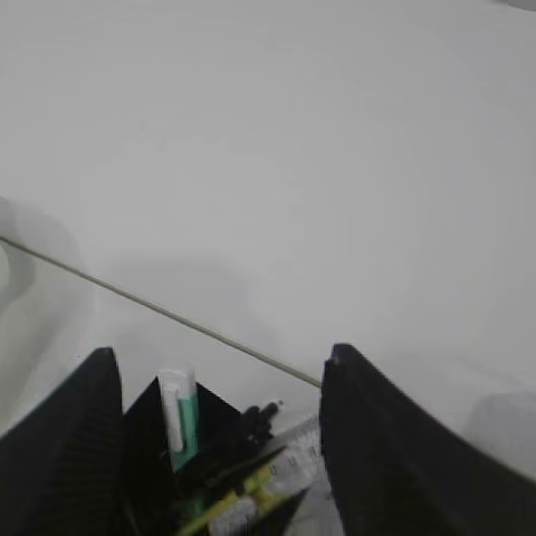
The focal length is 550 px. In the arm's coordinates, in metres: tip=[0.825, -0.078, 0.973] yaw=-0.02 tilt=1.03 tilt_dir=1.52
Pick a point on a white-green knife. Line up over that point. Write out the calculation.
White-green knife: pixel (179, 412)
Where the gripper would land: (203, 482)
Gap right in the picture ≈ -0.009 m
Gap up in the picture ≈ 0.025 m
Picture right, in the arm's axes = (cos(yaw), sin(yaw)) = (cos(-0.02), sin(-0.02)) = (1.000, -0.020)
Picture up, in the arm's axes = (-sin(yaw), cos(yaw)) = (0.020, 1.000)
Move = gap right × picture right + gap up × picture up = -0.009 × (1.000, -0.020) + 0.025 × (0.020, 1.000) = (-0.008, 0.025) m
New position = tip + move = (0.825, -0.078) + (-0.008, 0.025) = (0.817, -0.053) m
Length of the move = √((-0.008)² + 0.025²) = 0.026 m
Already lined up (within 0.02 m)? 0.026 ≥ 0.02, so no
